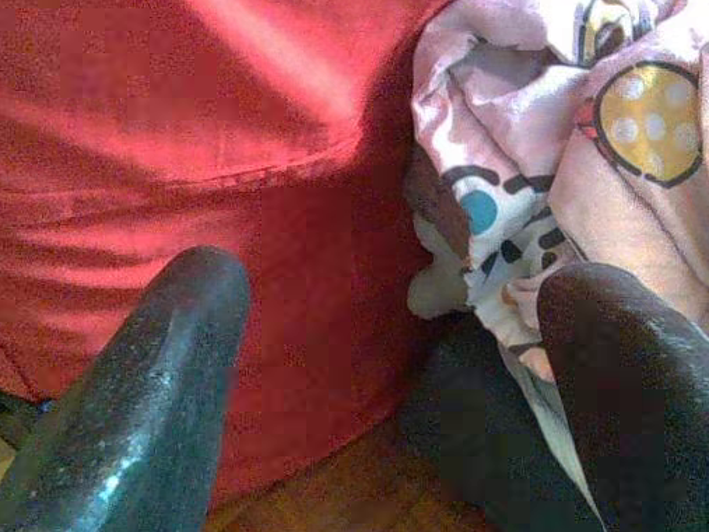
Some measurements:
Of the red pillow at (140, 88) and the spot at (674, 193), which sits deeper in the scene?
The more distant is the spot at (674, 193).
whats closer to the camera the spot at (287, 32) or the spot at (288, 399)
The spot at (287, 32) is closer.
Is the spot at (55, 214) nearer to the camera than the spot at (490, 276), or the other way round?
Should be the spot at (55, 214).
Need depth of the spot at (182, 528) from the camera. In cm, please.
Close to 6.8 cm.
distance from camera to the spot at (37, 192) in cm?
Depth: 22.6 cm.
